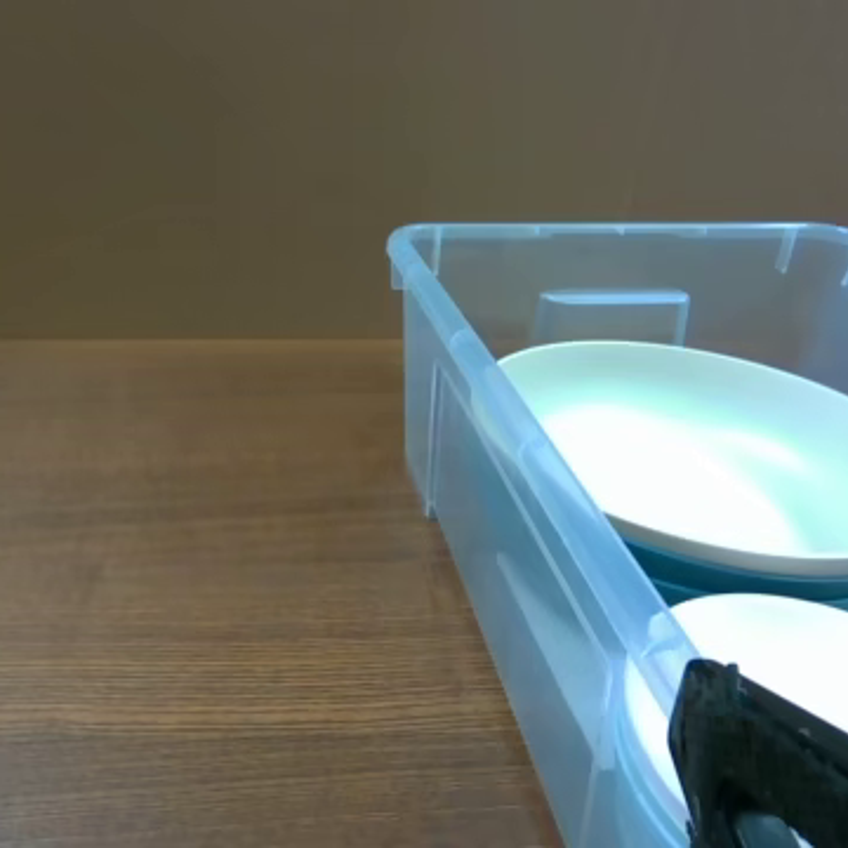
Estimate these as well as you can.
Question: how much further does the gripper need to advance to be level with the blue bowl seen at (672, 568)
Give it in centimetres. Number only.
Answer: 15.8

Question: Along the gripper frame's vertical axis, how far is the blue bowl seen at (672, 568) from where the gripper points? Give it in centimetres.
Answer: down by 9.8

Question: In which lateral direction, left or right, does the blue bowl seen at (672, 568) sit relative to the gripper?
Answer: right

